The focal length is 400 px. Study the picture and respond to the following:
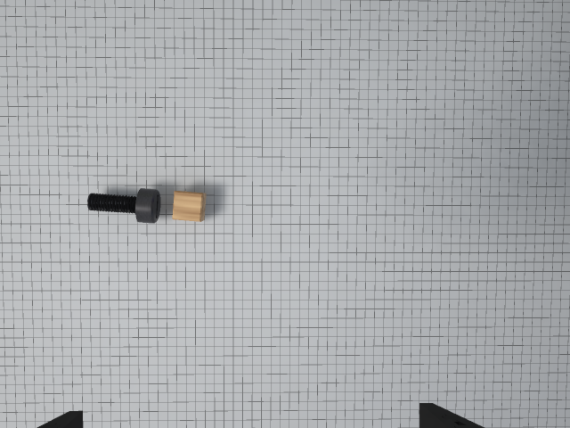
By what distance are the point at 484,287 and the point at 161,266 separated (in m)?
0.30

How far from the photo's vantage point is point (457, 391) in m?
0.39

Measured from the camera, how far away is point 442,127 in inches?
14.98

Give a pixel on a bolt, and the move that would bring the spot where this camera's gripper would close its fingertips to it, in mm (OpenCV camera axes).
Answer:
(137, 205), offset (-114, -74, 202)

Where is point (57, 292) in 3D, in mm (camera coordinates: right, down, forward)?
(-211, 72, 358)

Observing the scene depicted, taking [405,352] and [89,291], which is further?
[405,352]

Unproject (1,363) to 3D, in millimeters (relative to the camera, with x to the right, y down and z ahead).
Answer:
(-265, 139, 357)

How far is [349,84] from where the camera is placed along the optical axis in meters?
0.37

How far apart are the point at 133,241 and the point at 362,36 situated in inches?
11.11

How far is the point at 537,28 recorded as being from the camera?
1.258ft

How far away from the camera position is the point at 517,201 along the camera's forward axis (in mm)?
390

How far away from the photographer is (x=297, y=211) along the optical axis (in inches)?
14.68

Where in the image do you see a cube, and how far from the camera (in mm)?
(189, 206), 340 mm

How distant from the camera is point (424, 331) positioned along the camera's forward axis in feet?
1.27

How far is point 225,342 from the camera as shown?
37.3cm

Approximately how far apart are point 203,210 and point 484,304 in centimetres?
27.8

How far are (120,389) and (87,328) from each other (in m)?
0.07

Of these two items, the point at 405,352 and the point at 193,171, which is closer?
the point at 193,171
